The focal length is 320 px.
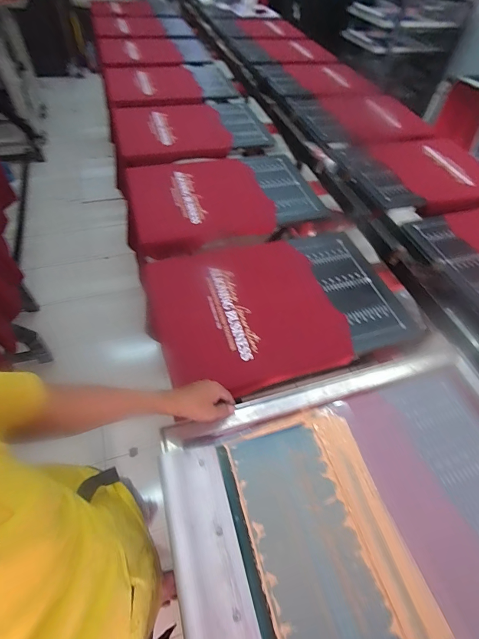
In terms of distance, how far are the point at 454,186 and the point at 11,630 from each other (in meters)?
1.561

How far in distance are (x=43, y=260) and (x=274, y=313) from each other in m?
1.591

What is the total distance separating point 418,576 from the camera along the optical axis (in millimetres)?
501

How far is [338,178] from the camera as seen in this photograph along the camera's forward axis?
1.115m

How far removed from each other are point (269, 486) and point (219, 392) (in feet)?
0.595

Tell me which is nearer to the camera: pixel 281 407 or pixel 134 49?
pixel 281 407

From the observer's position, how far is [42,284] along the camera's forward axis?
1.699m

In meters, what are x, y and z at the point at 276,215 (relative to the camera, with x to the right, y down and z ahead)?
(0.116, -0.327, 1.013)

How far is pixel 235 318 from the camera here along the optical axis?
754 millimetres

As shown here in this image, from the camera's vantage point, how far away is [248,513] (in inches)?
20.66

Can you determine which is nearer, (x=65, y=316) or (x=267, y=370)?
(x=267, y=370)

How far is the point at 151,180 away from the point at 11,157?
1.842m

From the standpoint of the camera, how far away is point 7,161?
220.1 cm

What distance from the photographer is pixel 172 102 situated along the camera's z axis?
4.535ft

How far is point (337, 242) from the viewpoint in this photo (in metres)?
0.920

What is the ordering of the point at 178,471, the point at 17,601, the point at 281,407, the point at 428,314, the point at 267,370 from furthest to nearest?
the point at 428,314 → the point at 267,370 → the point at 281,407 → the point at 178,471 → the point at 17,601

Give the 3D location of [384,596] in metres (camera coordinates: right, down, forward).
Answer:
(0.214, 0.408, 0.476)

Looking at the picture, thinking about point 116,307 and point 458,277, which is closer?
point 458,277

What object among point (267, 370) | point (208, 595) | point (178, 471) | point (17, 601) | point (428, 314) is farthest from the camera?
point (428, 314)

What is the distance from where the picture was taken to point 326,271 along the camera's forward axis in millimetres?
866

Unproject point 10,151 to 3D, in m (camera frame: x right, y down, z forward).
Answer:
(-1.554, -1.136, 2.187)

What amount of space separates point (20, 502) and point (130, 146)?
1169mm

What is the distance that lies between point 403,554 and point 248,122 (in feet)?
4.765
